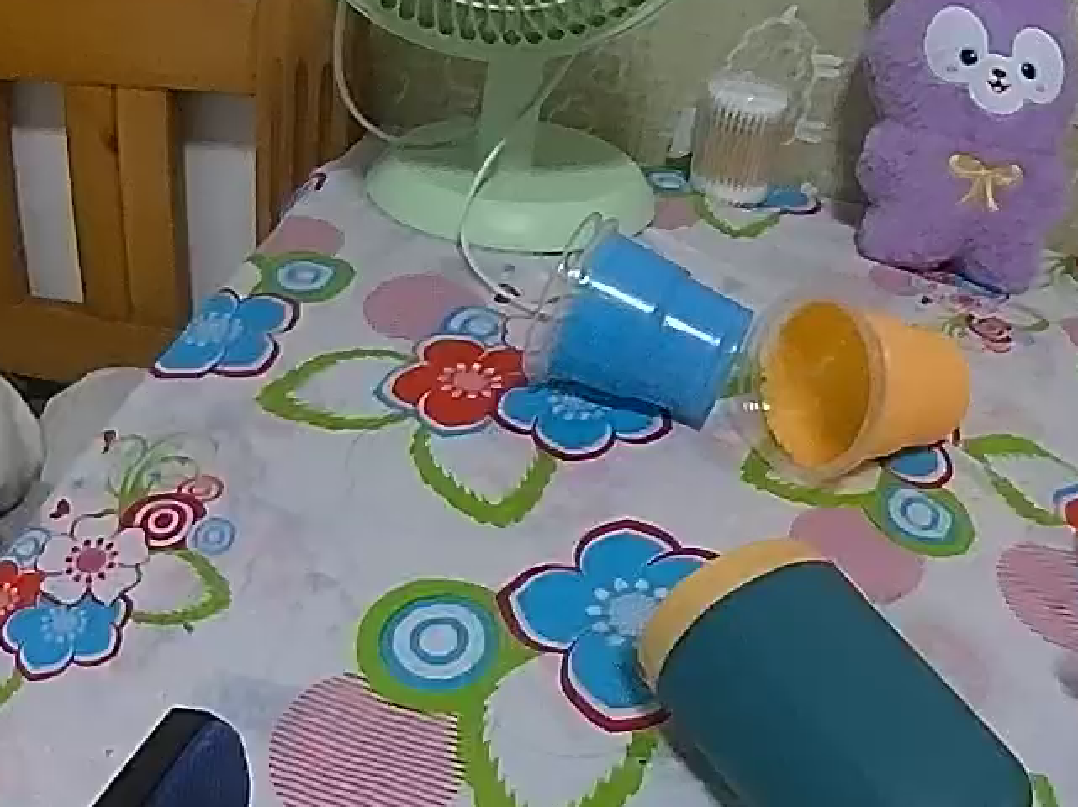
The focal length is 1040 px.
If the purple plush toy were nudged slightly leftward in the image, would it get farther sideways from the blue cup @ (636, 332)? no
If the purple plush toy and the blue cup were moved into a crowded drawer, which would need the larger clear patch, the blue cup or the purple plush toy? the purple plush toy
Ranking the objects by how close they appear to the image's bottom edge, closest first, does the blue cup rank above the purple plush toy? yes
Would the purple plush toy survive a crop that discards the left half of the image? yes
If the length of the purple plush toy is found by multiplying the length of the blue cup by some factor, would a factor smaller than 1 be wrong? yes
